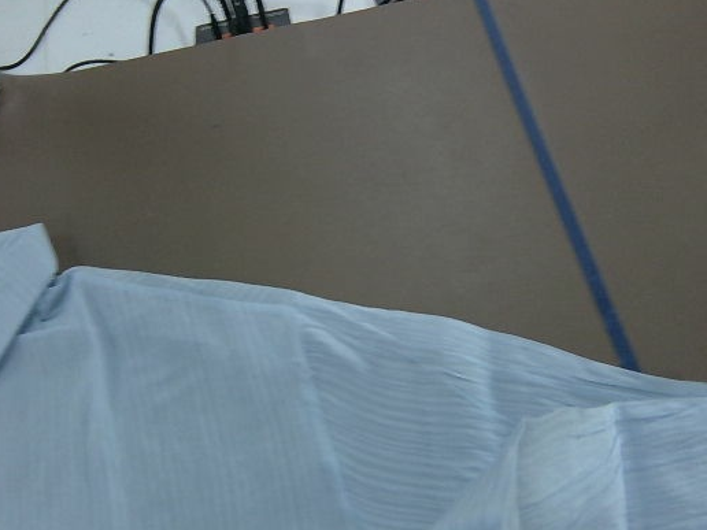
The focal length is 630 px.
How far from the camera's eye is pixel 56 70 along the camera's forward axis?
62.9 centimetres

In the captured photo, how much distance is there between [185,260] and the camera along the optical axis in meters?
0.41

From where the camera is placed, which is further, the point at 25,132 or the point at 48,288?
the point at 25,132

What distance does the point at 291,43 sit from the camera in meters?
0.48

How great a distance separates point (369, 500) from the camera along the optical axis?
1.133ft

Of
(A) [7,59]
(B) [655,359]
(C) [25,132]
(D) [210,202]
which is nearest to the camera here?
(B) [655,359]

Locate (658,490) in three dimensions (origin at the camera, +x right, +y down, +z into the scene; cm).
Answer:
(15.9, 11.8, 33.1)

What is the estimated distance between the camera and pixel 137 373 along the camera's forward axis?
0.39 metres

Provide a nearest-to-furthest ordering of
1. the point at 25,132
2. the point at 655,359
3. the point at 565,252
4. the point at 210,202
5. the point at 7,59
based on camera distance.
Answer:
1. the point at 655,359
2. the point at 565,252
3. the point at 210,202
4. the point at 25,132
5. the point at 7,59

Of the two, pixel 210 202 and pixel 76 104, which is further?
pixel 76 104

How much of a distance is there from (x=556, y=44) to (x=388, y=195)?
0.576 feet

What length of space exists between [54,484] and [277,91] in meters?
0.29

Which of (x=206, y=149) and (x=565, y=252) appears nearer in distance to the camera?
(x=565, y=252)

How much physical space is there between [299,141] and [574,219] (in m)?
0.19

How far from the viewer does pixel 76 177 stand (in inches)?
17.53

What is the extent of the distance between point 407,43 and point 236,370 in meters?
0.27

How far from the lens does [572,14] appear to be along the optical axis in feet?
1.55

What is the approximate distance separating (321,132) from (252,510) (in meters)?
0.25

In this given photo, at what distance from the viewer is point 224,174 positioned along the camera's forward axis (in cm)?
43.8

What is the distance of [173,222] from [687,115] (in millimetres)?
356

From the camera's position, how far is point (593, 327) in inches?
14.76

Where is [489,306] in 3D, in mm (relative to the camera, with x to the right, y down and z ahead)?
(83, 25, 385)

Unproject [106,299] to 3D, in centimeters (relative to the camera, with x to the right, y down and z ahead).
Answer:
(-15.8, 2.2, 40.7)
